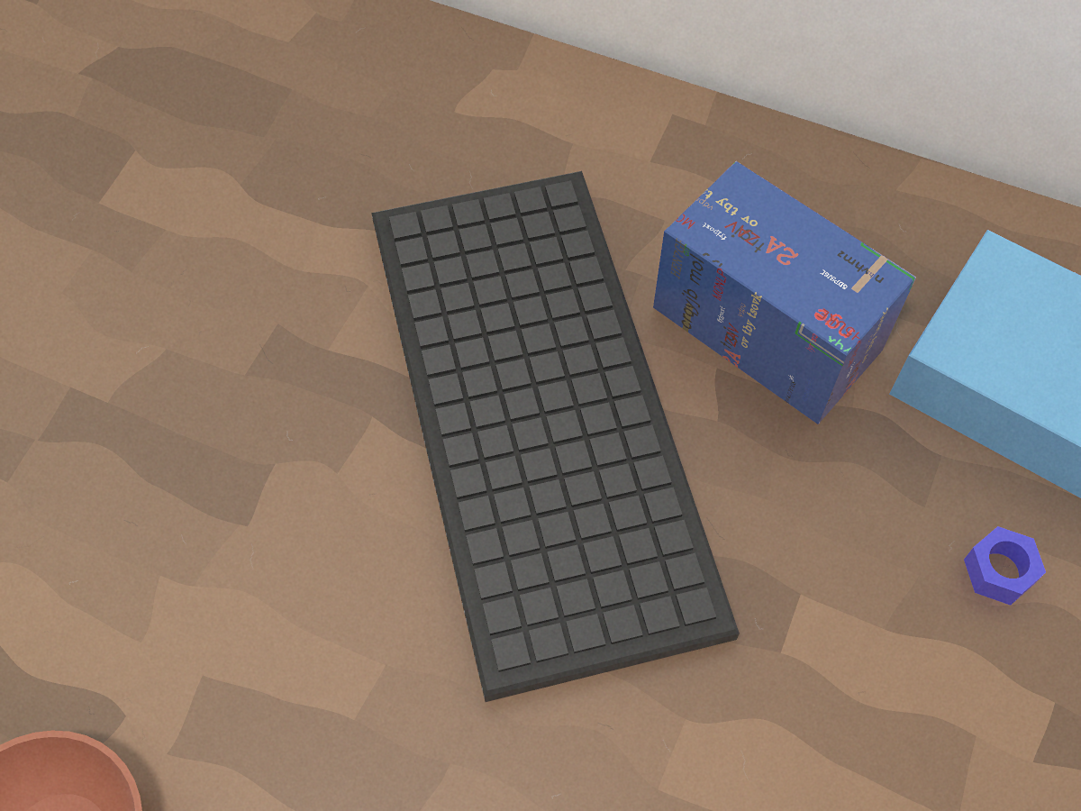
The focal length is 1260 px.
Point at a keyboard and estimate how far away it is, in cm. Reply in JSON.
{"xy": [546, 439], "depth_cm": 67.1}
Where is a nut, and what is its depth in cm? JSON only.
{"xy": [1012, 550], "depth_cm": 64.8}
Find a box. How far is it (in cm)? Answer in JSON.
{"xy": [778, 290], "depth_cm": 64.7}
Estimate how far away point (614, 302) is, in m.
0.72
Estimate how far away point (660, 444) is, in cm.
67.2
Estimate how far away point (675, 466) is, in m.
0.67
